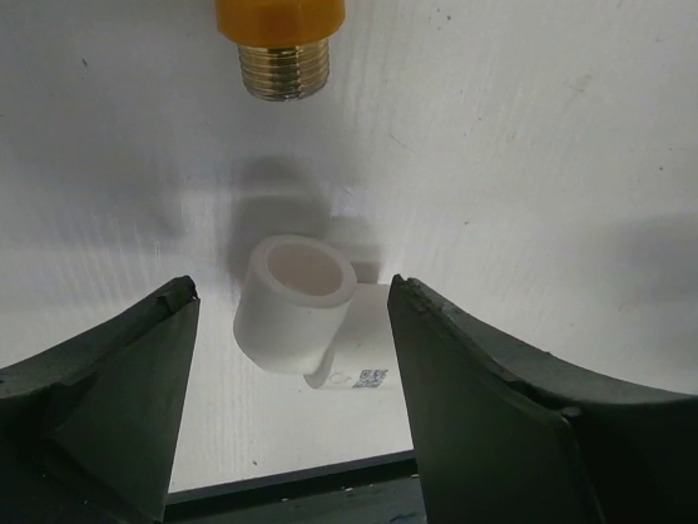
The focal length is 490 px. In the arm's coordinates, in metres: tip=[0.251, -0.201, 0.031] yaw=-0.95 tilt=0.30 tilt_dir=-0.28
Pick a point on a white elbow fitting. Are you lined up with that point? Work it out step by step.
White elbow fitting: pixel (310, 322)
Going straight down, the gripper lands at: (294, 287)
Offset right in the picture ≈ 0.001 m
Offset up in the picture ≈ 0.002 m
Picture right, in the arm's axes = (cos(yaw), sin(yaw)) = (cos(-0.95), sin(-0.95)) = (0.582, -0.813)
Picture up, in the arm's axes = (-sin(yaw), cos(yaw)) = (0.813, 0.582)
Move = offset right * picture right + offset up * picture up = 0.001 * (0.582, -0.813) + 0.002 * (0.813, 0.582) = (0.002, 0.000) m
Target = tip + move = (0.251, -0.201) + (0.002, 0.000) = (0.253, -0.201) m
Distance to move = sqrt(0.002^2 + 0.000^2) = 0.002 m
Lined up (within 0.02 m)? 0.002 < 0.02, so yes
